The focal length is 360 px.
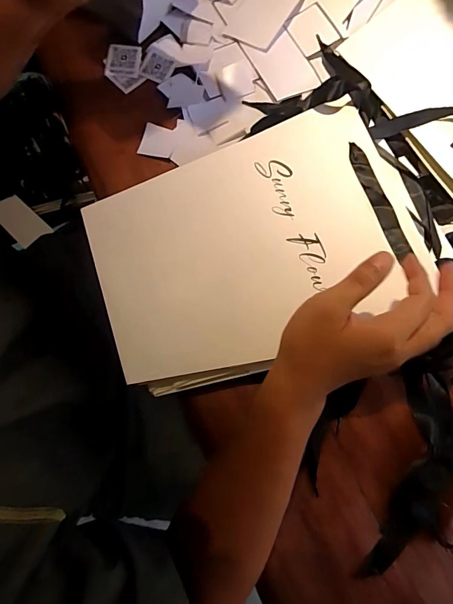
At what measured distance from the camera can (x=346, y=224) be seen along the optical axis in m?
0.400

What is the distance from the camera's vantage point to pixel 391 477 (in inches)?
15.70

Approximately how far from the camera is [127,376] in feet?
1.190

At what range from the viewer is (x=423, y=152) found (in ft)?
1.490

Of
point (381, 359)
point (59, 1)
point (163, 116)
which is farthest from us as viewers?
point (163, 116)

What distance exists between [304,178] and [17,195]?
783mm

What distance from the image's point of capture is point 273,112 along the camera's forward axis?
1.563ft

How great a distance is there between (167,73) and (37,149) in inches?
22.52

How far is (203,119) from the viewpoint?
0.482m

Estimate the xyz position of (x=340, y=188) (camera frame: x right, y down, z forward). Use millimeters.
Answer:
(130, -130, 413)

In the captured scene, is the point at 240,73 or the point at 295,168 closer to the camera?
the point at 295,168

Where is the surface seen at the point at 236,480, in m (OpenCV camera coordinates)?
(0.009, 0.166, 0.337)

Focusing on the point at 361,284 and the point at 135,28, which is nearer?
the point at 361,284

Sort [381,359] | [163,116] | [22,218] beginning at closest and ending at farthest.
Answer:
[381,359]
[163,116]
[22,218]

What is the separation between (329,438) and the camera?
406mm

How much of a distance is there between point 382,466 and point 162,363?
0.267m

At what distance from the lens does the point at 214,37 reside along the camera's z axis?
0.514 m

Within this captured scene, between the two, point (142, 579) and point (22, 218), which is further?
point (22, 218)

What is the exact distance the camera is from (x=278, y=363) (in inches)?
12.19

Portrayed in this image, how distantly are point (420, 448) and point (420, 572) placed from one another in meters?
0.121

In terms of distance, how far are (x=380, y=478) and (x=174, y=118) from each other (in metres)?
0.504

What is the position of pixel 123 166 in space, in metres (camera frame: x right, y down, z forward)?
(-0.137, -0.181, 0.483)

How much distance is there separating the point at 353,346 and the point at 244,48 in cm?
45.7
